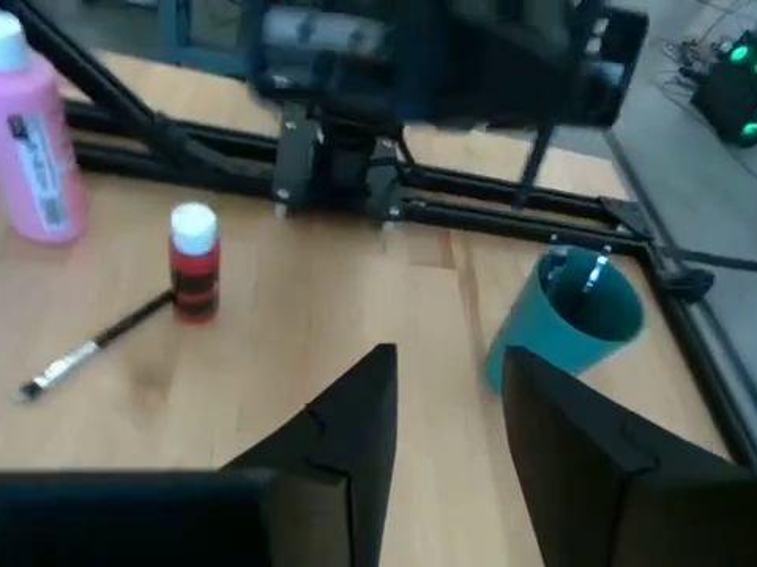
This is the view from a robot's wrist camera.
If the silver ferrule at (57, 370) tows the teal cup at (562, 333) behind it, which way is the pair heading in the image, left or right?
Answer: left
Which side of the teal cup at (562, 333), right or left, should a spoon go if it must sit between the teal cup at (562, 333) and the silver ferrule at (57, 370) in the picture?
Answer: left
